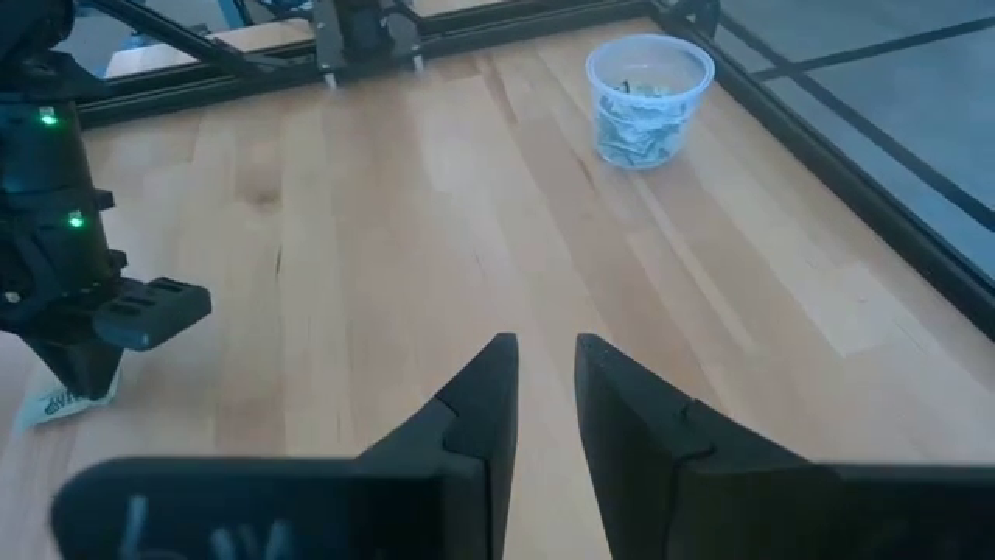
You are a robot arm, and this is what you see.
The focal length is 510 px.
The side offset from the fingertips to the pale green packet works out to 326 mm left.
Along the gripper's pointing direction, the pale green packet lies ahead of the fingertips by 205 mm.
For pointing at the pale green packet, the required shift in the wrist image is down.
